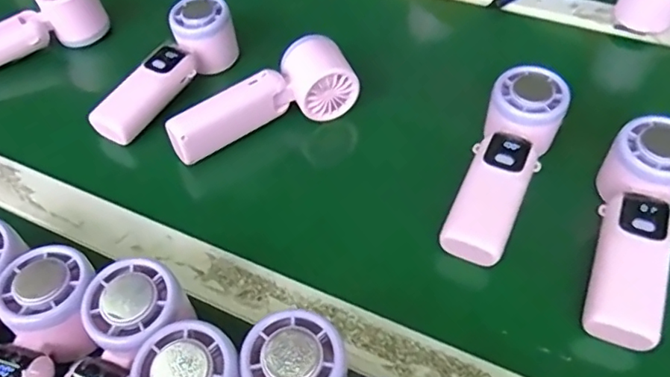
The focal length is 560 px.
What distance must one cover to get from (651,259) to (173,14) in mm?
438

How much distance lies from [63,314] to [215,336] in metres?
0.09

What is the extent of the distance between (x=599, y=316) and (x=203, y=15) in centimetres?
41.4

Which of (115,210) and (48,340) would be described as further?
(115,210)

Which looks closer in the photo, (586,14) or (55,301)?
(55,301)

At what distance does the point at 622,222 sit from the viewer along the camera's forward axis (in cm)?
37.9

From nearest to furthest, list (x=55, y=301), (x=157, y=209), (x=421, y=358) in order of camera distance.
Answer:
(x=55, y=301) → (x=421, y=358) → (x=157, y=209)

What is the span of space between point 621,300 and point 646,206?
0.08m

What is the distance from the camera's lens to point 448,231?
0.39 metres

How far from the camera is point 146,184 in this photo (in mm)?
495

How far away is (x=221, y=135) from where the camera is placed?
465mm

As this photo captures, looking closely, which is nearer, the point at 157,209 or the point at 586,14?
the point at 157,209

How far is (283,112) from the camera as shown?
19.55 inches

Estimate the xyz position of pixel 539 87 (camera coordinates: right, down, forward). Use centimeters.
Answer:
(15.7, -7.7, 43.8)

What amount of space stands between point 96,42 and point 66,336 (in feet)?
1.25

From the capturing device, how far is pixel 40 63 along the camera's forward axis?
0.58 m

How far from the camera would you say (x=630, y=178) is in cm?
40.4

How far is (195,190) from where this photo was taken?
0.50 m

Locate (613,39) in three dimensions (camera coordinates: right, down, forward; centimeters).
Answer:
(28.5, -15.2, 59.0)

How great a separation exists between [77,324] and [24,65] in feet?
1.18

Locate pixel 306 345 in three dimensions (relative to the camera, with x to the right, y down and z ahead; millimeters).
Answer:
(-16, 83, 292)

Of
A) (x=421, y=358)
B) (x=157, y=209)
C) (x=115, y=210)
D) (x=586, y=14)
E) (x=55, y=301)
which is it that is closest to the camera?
(x=55, y=301)

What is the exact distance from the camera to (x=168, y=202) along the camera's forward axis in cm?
49.6
